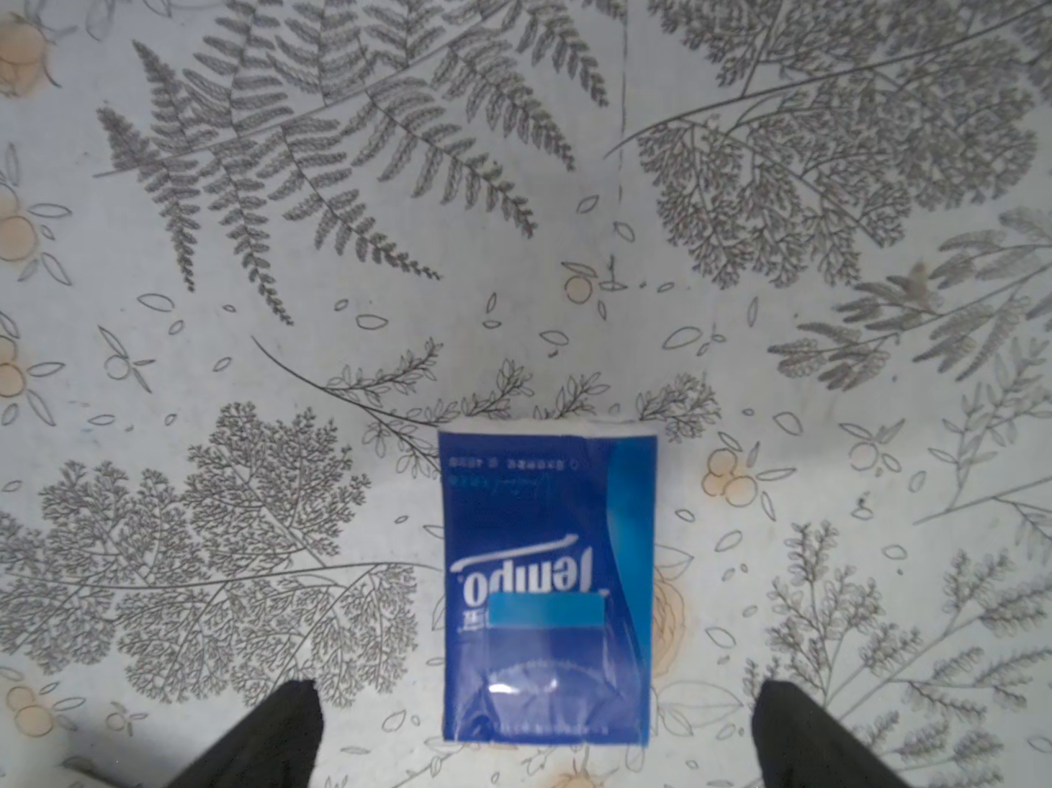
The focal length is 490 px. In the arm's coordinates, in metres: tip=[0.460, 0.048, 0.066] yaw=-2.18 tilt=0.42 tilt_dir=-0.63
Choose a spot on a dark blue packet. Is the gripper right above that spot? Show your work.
Dark blue packet: at (544, 589)
Going straight down, the gripper lands at: (539, 659)
Gap right in the image ≈ 0.001 m
Gap up in the image ≈ 0.016 m
Image right, in the arm's axes = (cos(yaw), sin(yaw)) = (cos(-2.18), sin(-2.18)) = (-0.572, -0.820)
Image up, in the arm's axes = (-sin(yaw), cos(yaw)) = (0.820, -0.572)
Move = gap right × image right + gap up × image up = 0.001 × (-0.572, -0.820) + 0.016 × (0.820, -0.572) = (0.013, -0.010) m
New position = tip + move = (0.460, 0.048) + (0.013, -0.010) = (0.473, 0.038) m
Length of the move = √(0.013² + (-0.010)²) = 0.016 m
Lined up (within 0.02 m)? 0.016 < 0.02, so yes
